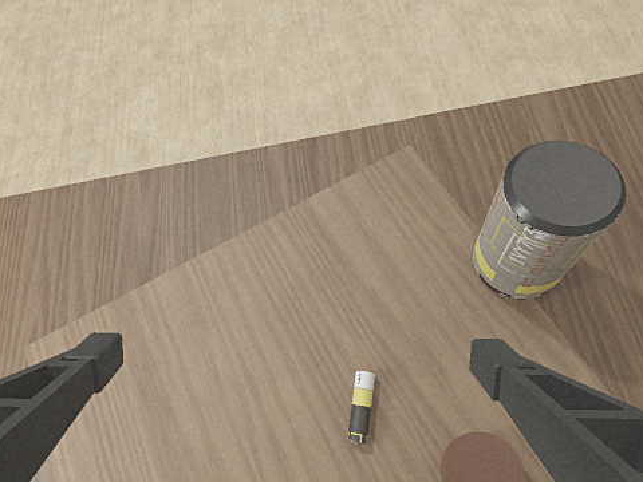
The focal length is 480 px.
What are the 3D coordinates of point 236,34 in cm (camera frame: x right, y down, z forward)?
(-26.3, -63.6, 147.0)

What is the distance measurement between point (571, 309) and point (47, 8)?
6.338 feet

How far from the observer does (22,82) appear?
4.939ft

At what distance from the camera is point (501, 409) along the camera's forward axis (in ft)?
1.18

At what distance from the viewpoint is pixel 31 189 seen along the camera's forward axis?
1.31 meters

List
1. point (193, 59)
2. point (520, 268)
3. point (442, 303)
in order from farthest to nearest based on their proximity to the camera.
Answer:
point (193, 59) → point (442, 303) → point (520, 268)

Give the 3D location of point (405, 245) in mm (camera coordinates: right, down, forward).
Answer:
(71, 4, 421)

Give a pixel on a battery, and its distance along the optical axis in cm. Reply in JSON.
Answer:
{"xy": [361, 407], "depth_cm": 35.5}

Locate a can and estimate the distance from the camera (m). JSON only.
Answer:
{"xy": [545, 216], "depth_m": 0.287}

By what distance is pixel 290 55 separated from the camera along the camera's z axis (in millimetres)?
1403

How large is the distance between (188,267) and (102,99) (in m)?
1.22

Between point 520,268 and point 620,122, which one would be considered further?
point 620,122

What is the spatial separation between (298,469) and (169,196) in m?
0.28

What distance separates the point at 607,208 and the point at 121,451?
1.249ft

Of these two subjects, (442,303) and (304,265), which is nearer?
(442,303)

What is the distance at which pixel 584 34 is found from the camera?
51.24 inches

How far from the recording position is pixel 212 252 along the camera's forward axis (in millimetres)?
440

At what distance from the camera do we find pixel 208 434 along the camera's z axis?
1.222 ft

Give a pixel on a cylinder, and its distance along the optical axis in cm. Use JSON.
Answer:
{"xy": [481, 459], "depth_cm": 32.4}

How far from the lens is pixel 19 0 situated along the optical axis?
169.3cm
